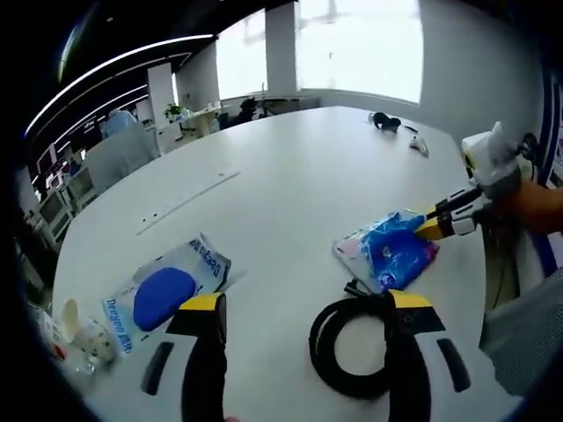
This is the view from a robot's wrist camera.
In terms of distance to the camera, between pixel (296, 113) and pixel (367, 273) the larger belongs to pixel (296, 113).
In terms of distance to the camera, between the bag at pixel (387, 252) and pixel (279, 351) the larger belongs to the bag at pixel (387, 252).
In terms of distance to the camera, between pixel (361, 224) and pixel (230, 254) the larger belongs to pixel (361, 224).
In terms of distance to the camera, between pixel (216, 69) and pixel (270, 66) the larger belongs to pixel (216, 69).
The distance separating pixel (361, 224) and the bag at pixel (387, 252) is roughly 7.9 centimetres.
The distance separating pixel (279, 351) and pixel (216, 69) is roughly 493.4 centimetres.
